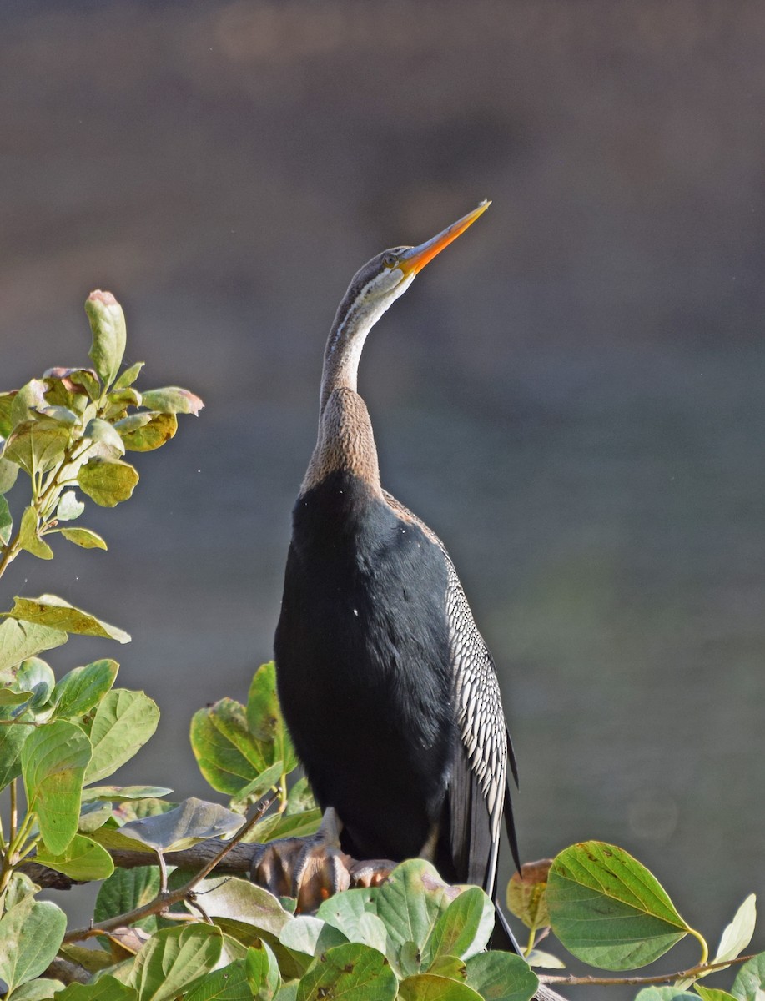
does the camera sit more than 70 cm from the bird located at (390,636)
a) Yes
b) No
a) Yes
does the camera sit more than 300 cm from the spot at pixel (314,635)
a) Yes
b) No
b) No
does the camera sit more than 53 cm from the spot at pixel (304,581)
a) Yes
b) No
a) Yes
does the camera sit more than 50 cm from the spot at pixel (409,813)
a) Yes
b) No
a) Yes
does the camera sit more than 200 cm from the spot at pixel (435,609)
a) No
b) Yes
a) No
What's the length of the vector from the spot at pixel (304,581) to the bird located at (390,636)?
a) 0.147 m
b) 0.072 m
b) 0.072 m
